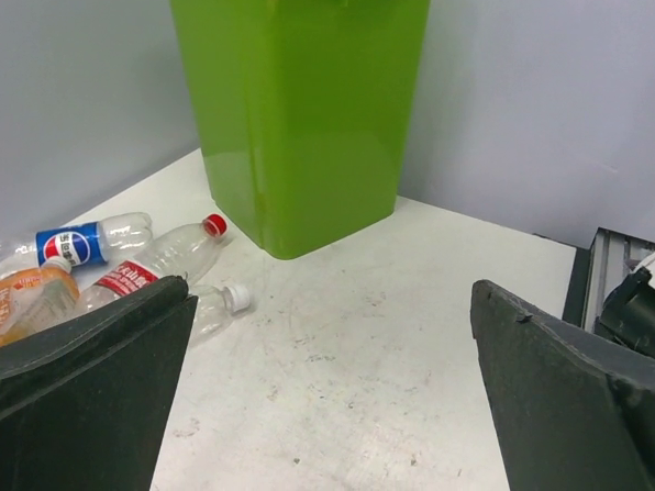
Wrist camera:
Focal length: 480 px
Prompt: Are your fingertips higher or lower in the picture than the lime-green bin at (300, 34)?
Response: Lower

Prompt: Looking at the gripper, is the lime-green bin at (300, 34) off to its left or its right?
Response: Left

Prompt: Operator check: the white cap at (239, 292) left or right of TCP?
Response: Left

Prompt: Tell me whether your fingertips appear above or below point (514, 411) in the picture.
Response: Above

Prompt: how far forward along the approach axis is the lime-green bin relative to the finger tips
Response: ~38.1 cm

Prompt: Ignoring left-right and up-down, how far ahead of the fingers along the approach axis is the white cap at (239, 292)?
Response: ~22.1 cm

